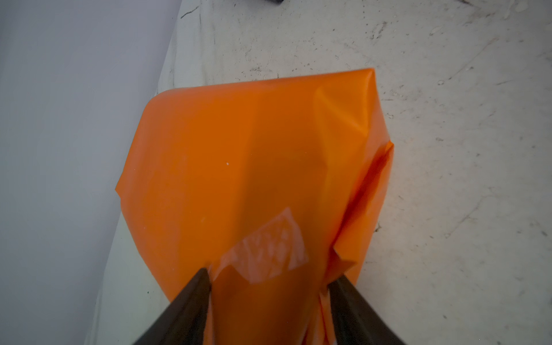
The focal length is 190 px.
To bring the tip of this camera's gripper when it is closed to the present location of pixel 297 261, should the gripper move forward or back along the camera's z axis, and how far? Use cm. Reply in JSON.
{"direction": "back", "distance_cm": 2.4}

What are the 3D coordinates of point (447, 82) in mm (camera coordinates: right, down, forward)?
(108, -50, 119)

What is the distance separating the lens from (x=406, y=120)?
0.13 metres

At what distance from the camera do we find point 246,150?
0.302 feet

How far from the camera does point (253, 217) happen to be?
8.4 centimetres

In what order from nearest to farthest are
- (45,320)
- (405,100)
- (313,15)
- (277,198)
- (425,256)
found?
1. (277,198)
2. (425,256)
3. (405,100)
4. (313,15)
5. (45,320)

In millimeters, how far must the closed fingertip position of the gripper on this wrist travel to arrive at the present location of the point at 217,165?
61

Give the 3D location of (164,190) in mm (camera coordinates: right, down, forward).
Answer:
(-72, 13, 132)

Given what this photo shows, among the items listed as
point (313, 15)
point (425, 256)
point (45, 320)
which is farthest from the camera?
point (45, 320)

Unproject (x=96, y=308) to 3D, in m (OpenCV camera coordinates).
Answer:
(-0.337, 0.251, 0.375)

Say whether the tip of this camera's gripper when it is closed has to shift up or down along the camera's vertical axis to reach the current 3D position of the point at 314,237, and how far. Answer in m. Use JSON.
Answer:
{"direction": "up", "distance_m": 0.029}

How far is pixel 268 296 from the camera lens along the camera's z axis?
0.07 m

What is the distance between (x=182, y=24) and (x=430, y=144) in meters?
0.48

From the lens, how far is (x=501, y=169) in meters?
0.10

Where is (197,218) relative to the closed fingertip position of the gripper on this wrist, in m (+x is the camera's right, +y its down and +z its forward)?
(-0.039, -0.026, 0.013)

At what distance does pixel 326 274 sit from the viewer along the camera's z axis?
68 mm

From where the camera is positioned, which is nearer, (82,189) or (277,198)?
(277,198)

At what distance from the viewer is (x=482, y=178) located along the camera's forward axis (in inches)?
4.00

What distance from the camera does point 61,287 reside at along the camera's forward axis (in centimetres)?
36.2

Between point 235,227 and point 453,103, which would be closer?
point 235,227

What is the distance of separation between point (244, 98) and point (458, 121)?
0.12 meters

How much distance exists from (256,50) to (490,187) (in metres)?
0.24

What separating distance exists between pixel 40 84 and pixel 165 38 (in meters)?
0.23

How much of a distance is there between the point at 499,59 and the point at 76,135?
53.4 cm

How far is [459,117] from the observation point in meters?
0.11

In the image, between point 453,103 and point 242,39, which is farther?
point 242,39

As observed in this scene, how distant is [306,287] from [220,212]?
5.1 centimetres
